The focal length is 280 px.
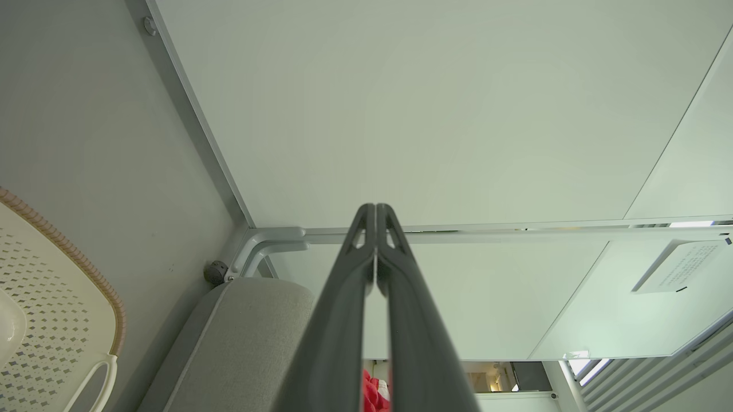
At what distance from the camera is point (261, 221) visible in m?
0.86

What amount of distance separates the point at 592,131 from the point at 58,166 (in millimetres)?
1001

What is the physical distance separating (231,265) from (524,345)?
1.29m

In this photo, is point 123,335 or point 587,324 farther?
point 587,324

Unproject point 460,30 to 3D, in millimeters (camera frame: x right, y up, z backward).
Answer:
(172, 312, -514)

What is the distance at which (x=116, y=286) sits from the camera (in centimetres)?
48.9

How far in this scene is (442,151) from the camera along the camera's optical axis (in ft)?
2.24

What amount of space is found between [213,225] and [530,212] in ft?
2.92

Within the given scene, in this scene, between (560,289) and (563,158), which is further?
(560,289)

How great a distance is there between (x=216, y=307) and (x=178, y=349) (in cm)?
10.1

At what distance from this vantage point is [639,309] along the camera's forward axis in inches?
41.77

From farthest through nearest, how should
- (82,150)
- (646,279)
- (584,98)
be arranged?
1. (646,279)
2. (584,98)
3. (82,150)

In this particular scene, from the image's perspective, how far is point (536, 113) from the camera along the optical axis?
1.985ft

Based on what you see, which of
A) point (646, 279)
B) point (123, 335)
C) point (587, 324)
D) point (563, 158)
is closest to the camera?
point (123, 335)

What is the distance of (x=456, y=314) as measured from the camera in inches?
43.80

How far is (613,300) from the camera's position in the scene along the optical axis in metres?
1.02

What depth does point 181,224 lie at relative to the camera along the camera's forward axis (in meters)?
0.66

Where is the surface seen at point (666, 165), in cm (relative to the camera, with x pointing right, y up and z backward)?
(74.5, 8.4, -66.5)

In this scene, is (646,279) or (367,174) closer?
(367,174)

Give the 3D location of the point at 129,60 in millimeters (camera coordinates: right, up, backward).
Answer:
(-463, 270, -527)

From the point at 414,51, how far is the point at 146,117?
0.56m

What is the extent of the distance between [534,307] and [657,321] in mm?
582

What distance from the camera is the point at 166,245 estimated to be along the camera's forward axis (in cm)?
60.9
